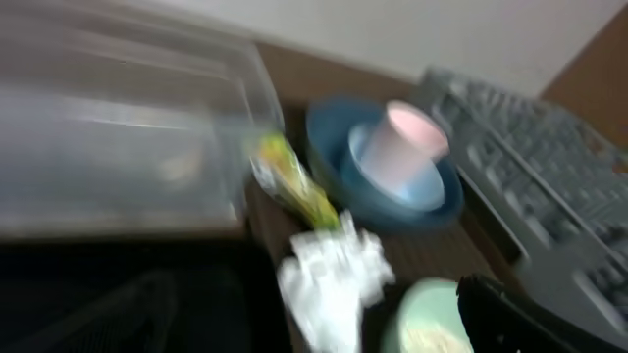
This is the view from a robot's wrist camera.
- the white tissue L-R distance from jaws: 1.2 cm to the right.
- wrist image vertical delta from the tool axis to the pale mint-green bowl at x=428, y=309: 14.0 cm down.
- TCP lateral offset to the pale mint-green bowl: 9.3 cm to the right.
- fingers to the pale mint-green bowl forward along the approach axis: 11.6 cm.
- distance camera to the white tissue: 24.2 cm.
